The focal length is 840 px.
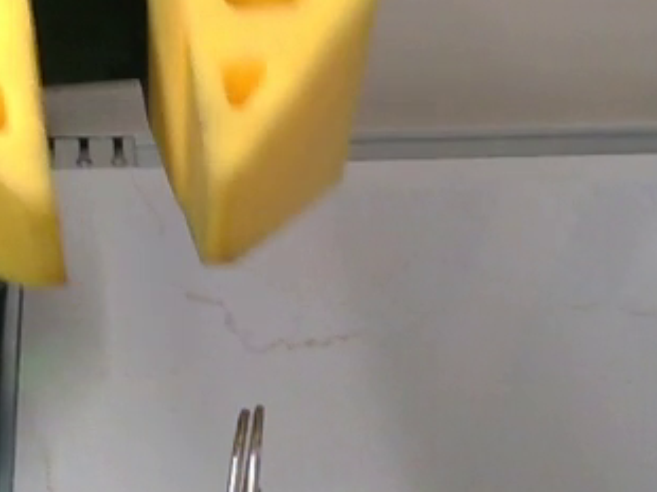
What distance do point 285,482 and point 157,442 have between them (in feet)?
0.262

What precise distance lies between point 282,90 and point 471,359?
50.9cm

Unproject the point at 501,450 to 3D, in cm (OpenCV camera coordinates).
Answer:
(10.6, 12.7, 52.6)

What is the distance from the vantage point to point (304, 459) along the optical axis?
497mm

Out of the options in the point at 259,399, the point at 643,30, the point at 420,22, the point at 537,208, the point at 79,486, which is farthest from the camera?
the point at 643,30

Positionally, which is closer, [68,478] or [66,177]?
[68,478]

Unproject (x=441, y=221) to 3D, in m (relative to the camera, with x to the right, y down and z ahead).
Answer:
(0.089, -0.019, 0.684)

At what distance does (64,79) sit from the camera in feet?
0.497

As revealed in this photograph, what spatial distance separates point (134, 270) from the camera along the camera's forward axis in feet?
1.937

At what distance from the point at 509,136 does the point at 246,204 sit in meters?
0.803

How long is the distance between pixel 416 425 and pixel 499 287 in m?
0.152

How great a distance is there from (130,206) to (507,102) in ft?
1.358

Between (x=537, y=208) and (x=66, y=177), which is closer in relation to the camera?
(x=66, y=177)

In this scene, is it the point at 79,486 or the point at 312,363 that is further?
the point at 312,363

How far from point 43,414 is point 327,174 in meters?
0.435

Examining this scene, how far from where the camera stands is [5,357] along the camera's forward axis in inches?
20.26

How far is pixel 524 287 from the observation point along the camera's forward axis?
640 millimetres

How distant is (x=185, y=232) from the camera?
24.80 inches

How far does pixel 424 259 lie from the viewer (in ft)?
2.125

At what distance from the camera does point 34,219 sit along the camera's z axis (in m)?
0.079

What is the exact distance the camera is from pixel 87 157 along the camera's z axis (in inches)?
27.63

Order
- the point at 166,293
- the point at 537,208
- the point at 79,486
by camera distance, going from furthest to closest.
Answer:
the point at 537,208
the point at 166,293
the point at 79,486

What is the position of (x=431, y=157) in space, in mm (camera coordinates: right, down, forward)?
(91, -79, 777)
